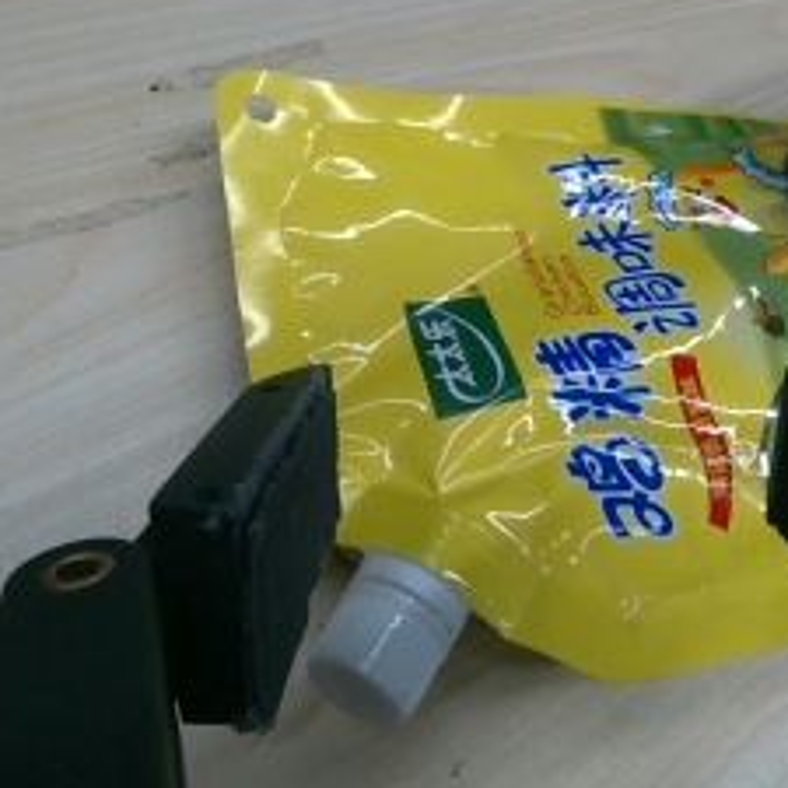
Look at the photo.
To correct an aim that landed on the white screw cap at (383, 639) when the pouch was the target, which way in the image should it move, left or right?
right
When the pouch is spotted after the white screw cap at (383, 639) during a straight side-to-side glance across the photo, toward which side, left or right, is the glance moving?
right
In a NumPy image array indexed as img[row, col] with row 0 at the top, is the row index of the pouch larger than that of the white screw cap at (383, 639)?
no
